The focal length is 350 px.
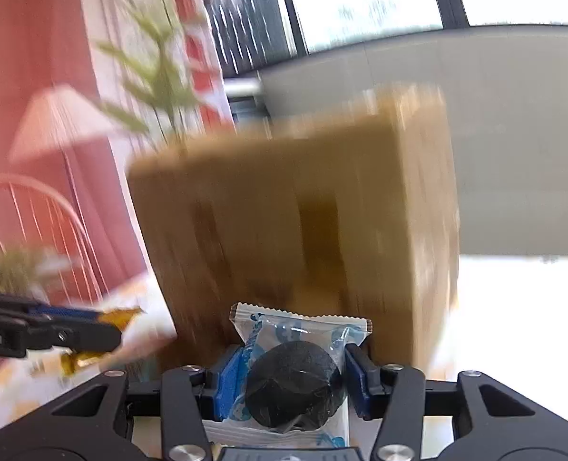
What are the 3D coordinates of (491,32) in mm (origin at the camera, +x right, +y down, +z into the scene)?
(799, -805, 1058)

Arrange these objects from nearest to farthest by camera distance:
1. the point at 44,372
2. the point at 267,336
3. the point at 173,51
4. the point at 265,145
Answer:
the point at 267,336, the point at 265,145, the point at 44,372, the point at 173,51

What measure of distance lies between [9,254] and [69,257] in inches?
4.95

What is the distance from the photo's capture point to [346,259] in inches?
8.80

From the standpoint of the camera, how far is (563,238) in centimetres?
116.5

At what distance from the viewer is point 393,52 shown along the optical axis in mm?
1266

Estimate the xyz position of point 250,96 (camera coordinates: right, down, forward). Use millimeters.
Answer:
(-148, -600, 1504)

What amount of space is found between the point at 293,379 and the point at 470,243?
1507mm

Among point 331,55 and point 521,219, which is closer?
point 521,219

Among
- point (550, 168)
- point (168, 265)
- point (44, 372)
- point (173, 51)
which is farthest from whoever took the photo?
point (550, 168)

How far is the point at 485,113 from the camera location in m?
1.178

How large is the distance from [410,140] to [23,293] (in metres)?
0.650

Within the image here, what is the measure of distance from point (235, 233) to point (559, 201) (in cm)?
145.3

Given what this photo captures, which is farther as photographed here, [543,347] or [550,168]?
[550,168]

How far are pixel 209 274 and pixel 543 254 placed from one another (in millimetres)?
1502

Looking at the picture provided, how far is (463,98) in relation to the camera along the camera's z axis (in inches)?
47.27

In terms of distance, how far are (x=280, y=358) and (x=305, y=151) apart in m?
0.136

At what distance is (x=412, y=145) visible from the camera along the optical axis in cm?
19.5

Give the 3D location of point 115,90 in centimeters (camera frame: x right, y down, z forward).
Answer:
(-36.1, -31.0, 66.1)

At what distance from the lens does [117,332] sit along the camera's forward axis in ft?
0.799

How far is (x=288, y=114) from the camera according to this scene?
5.156 feet

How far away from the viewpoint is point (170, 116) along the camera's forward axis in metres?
0.784
